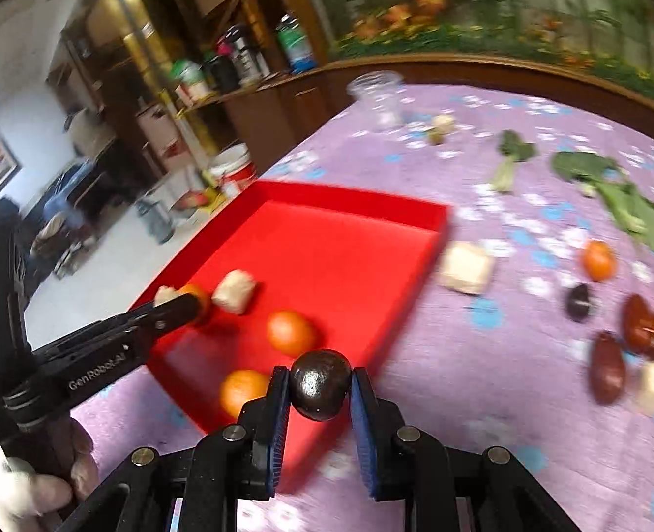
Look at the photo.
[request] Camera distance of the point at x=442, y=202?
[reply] The camera is 28 cm from the point at x=442, y=202.
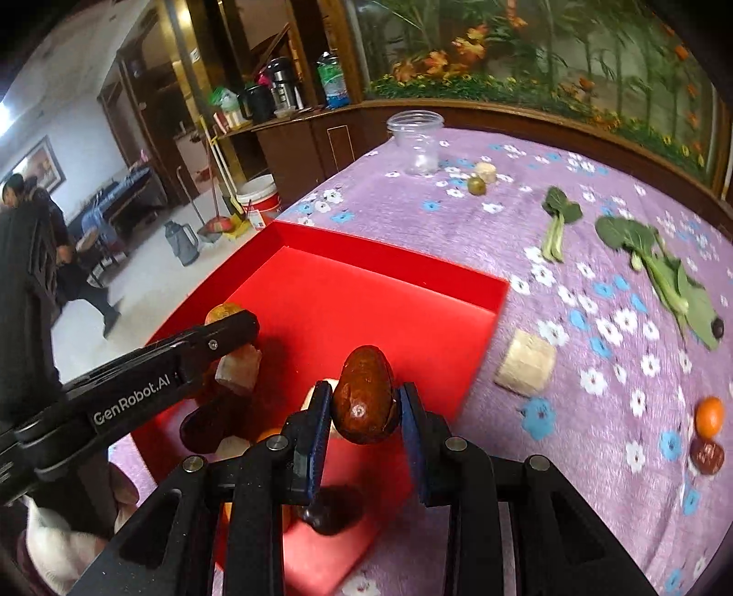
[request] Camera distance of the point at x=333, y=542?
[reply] The camera is 11 cm from the point at x=333, y=542.
